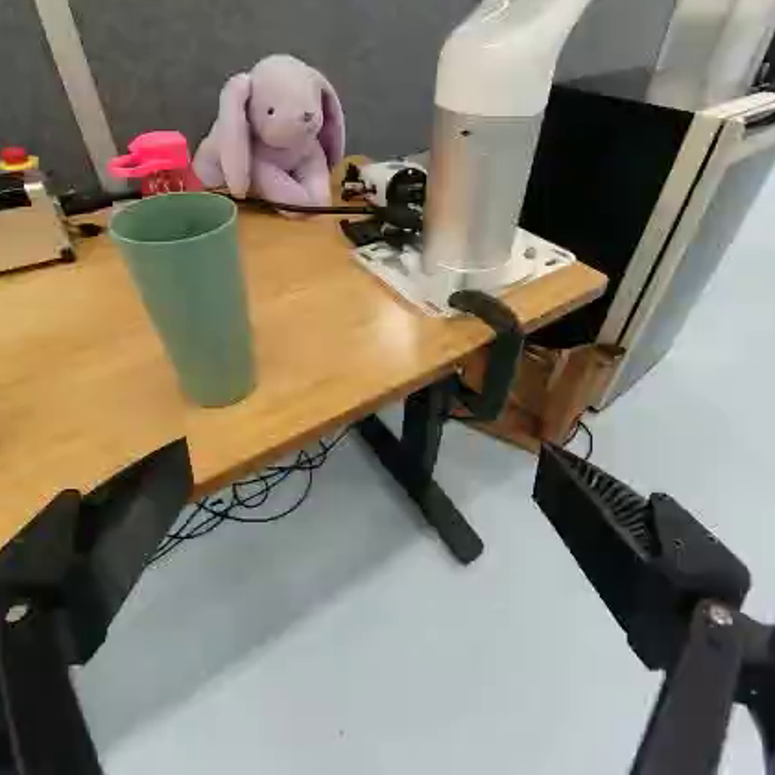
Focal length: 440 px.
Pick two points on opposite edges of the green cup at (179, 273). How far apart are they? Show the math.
Physical size ≈ 16.5 cm
Opposite edges: (169, 195), (195, 400)
Size in the image = √((195 − 169)² + (400 − 195)²) = 207 px
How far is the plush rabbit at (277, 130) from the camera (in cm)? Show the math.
Physical size ≈ 19.1 cm
Opposite edges: (219, 113), (341, 149)
Size in the image = √((341 − 219)² + (149 − 113)²) = 127 px
Depth = focal length × physical size ÷ size in the image = 440 × 19.1 ÷ 127 = 66.2 cm
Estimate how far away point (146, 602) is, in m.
0.861
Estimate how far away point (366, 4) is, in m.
0.802
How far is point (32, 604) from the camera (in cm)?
10.3
